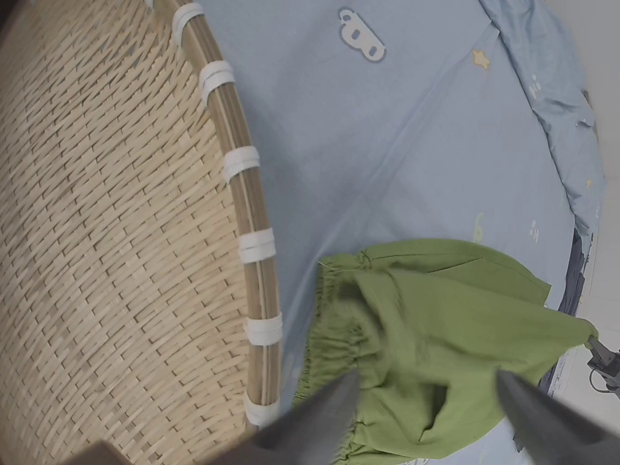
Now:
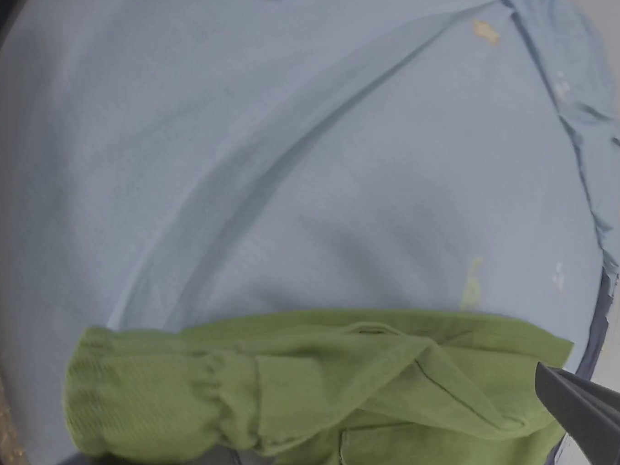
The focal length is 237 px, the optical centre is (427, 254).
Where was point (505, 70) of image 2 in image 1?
[493, 87]
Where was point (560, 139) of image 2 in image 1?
[533, 129]
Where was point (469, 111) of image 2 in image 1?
[473, 124]
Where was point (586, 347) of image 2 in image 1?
[564, 294]
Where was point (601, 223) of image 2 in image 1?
[570, 191]
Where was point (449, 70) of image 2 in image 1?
[461, 99]
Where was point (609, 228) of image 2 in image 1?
[578, 195]
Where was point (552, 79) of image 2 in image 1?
[527, 83]
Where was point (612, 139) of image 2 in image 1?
[578, 123]
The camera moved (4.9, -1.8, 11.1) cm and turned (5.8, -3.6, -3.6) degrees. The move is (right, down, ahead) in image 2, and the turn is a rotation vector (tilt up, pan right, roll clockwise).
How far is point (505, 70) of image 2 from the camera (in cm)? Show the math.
Match in image 1: (493, 87)
Lens distortion: too large to triangulate
Depth ≈ 19.2 cm
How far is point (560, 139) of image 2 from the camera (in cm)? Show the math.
Match in image 1: (533, 129)
Lens distortion: too large to triangulate
Depth ≈ 30.0 cm
